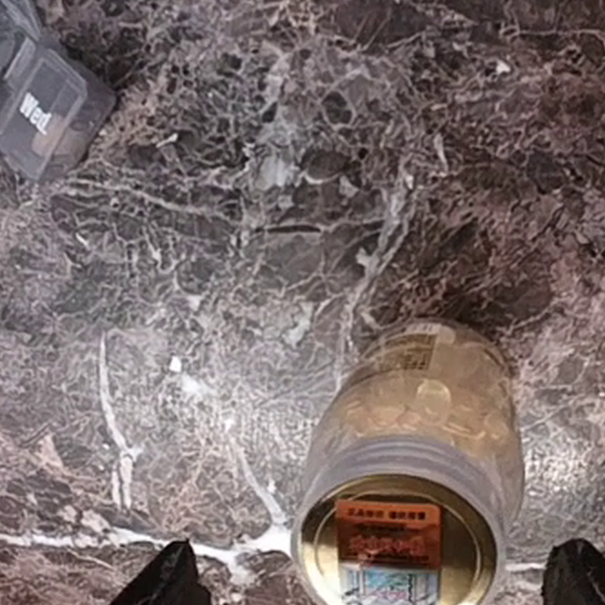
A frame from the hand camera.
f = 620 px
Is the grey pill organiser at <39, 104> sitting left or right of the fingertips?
left
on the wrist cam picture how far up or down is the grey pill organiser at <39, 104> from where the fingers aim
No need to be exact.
up: 0.06 m
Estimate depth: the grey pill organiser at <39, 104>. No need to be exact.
0.18 m
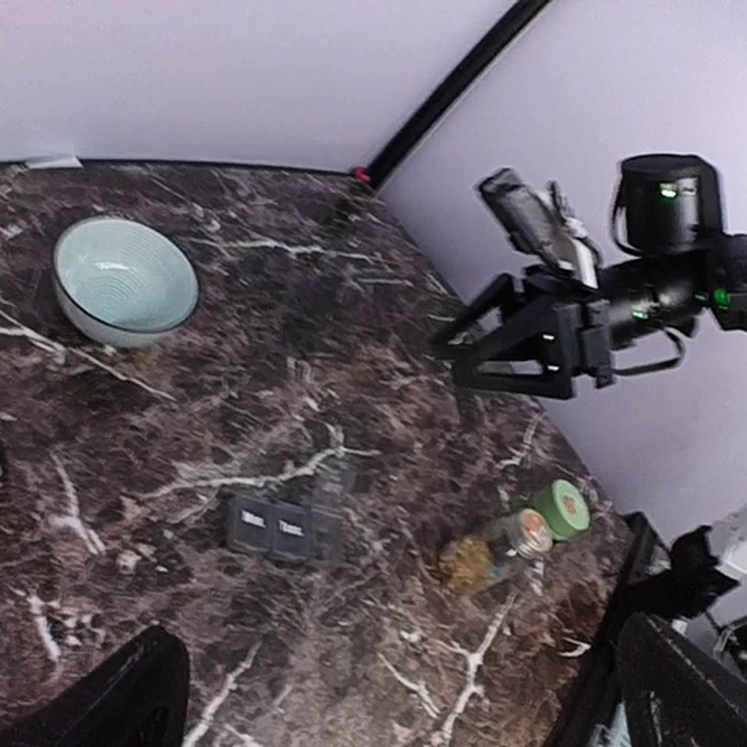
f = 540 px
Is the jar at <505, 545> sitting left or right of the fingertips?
right
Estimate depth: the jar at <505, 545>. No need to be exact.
0.41 m
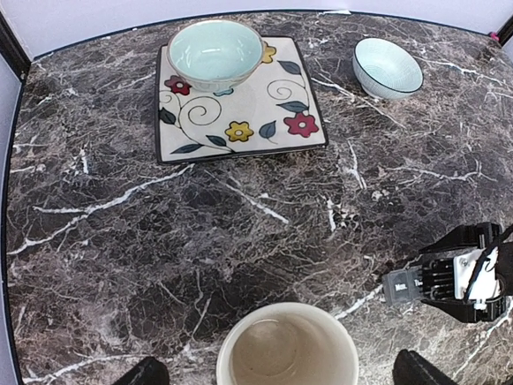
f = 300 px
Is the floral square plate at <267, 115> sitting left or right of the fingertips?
left
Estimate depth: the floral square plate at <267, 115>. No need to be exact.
0.38 m
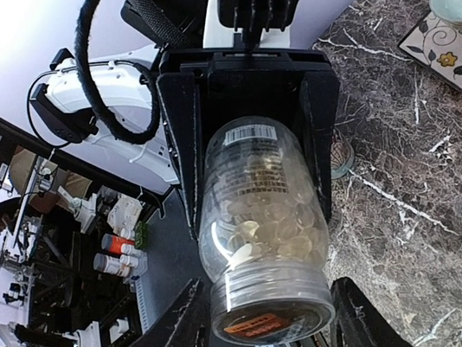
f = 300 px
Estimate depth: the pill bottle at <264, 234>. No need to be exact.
0.09 m
